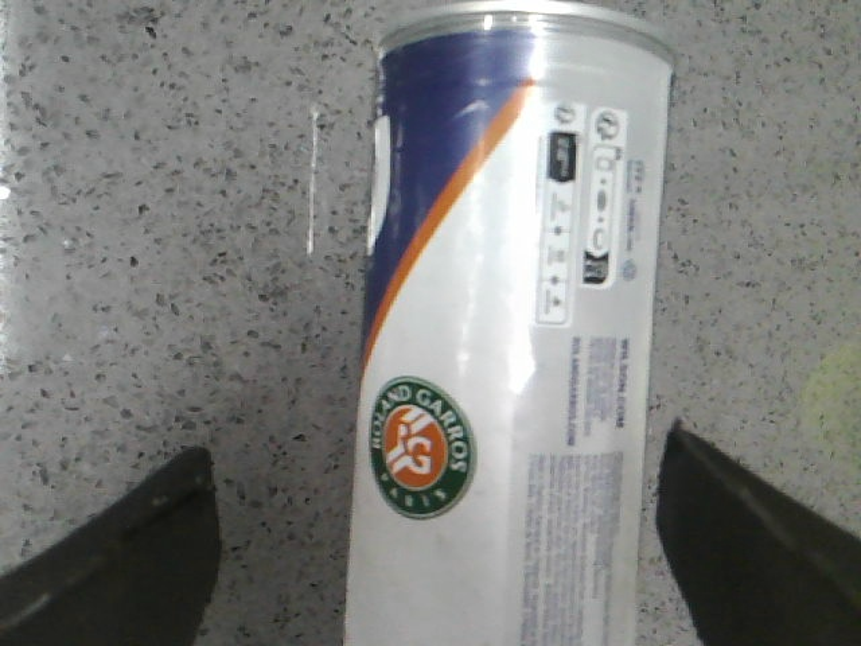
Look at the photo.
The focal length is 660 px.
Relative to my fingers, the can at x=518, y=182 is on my right.
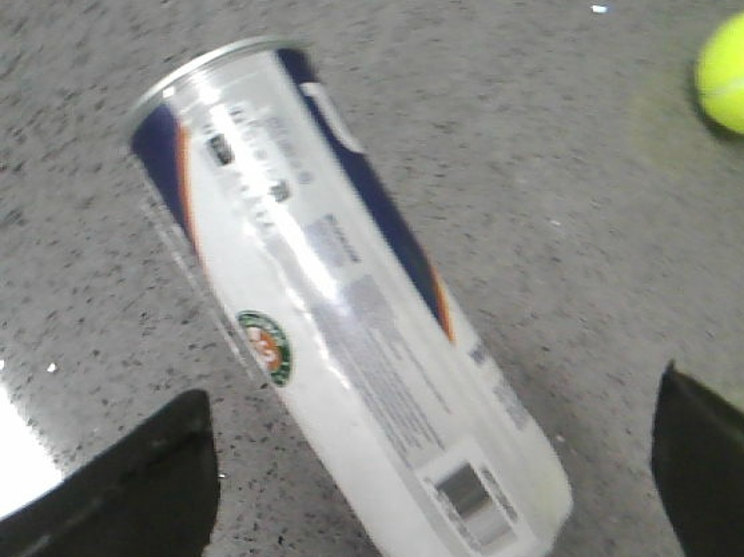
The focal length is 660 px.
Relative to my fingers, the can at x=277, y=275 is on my left.
